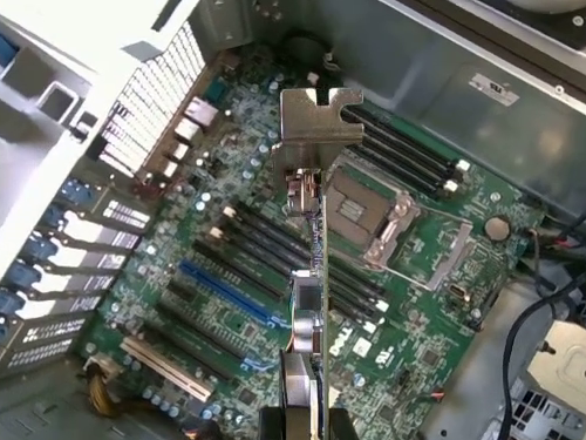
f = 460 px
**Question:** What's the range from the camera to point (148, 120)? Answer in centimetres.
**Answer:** 33.9 cm.

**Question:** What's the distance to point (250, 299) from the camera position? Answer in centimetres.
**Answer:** 39.0 cm.

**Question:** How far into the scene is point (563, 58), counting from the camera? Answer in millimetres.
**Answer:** 437 mm.

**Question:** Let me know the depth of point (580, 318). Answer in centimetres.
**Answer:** 36.9 cm.

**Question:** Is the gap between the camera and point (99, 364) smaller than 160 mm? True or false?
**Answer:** False.

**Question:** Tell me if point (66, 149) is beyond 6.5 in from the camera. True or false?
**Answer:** True.

